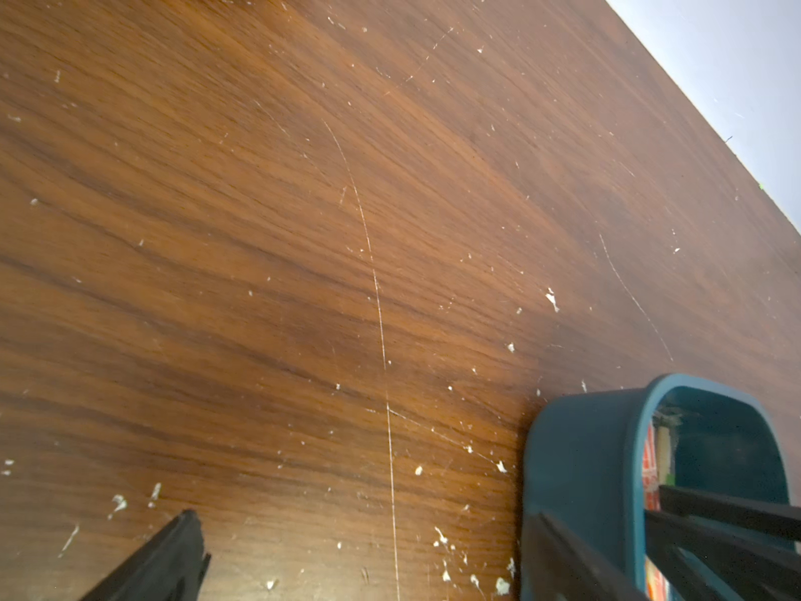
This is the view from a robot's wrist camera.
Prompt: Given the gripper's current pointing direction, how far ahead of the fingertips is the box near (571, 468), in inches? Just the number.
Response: 2.1

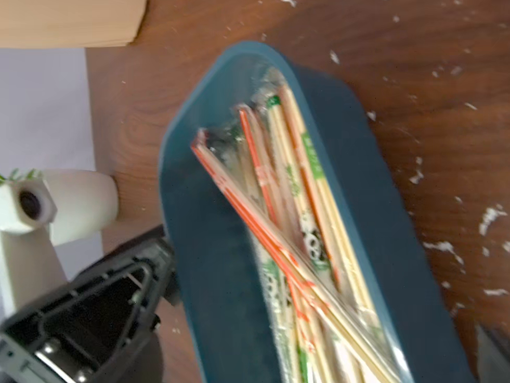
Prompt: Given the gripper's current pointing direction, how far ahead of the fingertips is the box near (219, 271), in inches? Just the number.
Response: 5.0

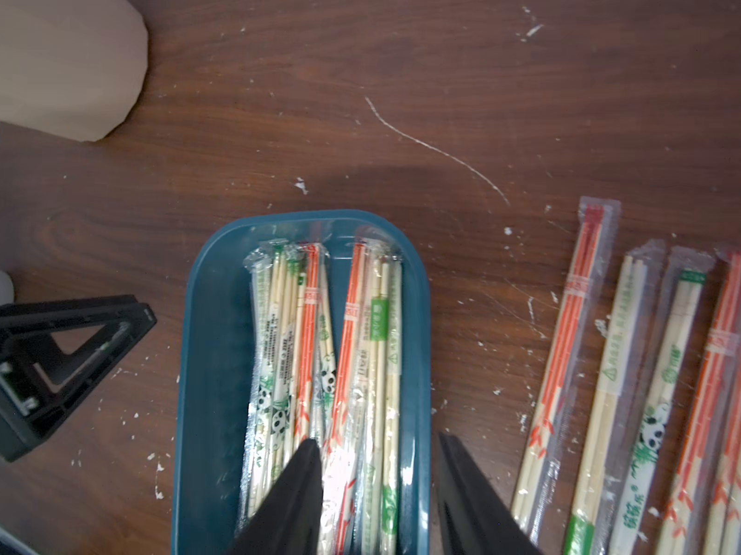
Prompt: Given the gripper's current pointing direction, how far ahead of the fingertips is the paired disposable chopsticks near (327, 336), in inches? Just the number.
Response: 5.5

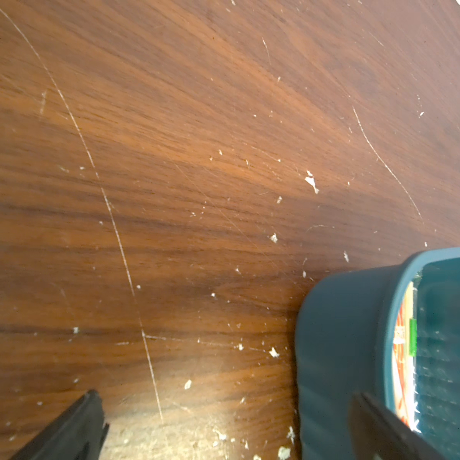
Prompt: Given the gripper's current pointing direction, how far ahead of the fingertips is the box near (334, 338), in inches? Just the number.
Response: 1.3

